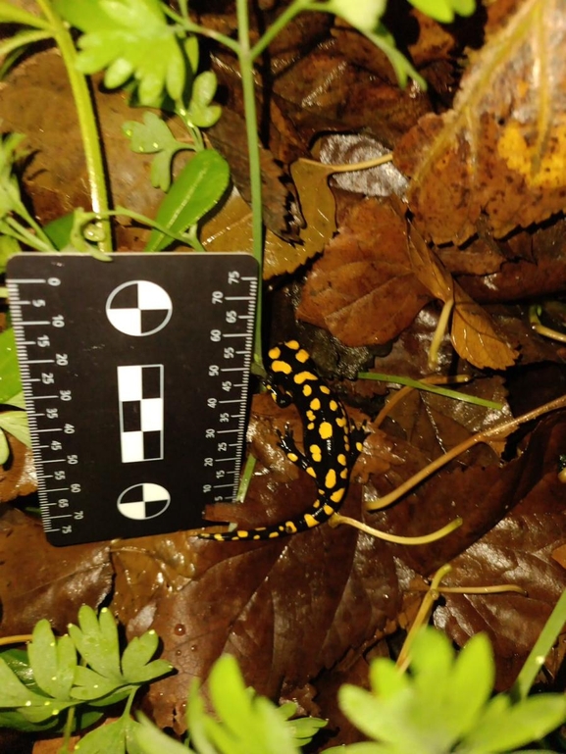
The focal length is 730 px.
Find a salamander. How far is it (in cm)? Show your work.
Pixel: (318, 440)
Opposite edges: (302, 530), (310, 356)
Span in pixels = sqrt((310 - 302)^2 + (530 - 356)^2) = 174 px
Physical span ≈ 5.5 cm
Distance = focal length * physical span / span in pixels = 730 * 5.5 / 174 = 23.1 cm
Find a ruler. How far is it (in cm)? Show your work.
Pixel: (132, 385)
Opposite edges: (125, 536), (140, 254)
Span in pixels = sqrt((140 - 125)^2 + (536 - 254)^2) = 282 px
Physical span ≈ 7.4 cm
Distance = focal length * physical span / span in pixels = 730 * 7.4 / 282 = 19.2 cm
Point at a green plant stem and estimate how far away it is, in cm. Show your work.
Pixel: (430, 388)
Opposite edges: (358, 372), (502, 406)
Span in pixels = sqrt((502 - 358)^2 + (406 - 372)^2) = 148 px
Physical span ≈ 4.6 cm
Distance = focal length * physical span / span in pixels = 730 * 4.6 / 148 = 22.7 cm
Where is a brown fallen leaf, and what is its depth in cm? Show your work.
Pixel: (364, 279)
Opposite edges: (348, 344), (384, 203)
Span in pixels = sqrt((384 - 348)^2 + (344 - 203)^2) = 146 px
Physical span ≈ 4.2 cm
Distance = focal length * physical span / span in pixels = 730 * 4.2 / 146 = 21.0 cm
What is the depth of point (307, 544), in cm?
21.1
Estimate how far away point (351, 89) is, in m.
0.20
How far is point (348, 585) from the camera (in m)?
0.21
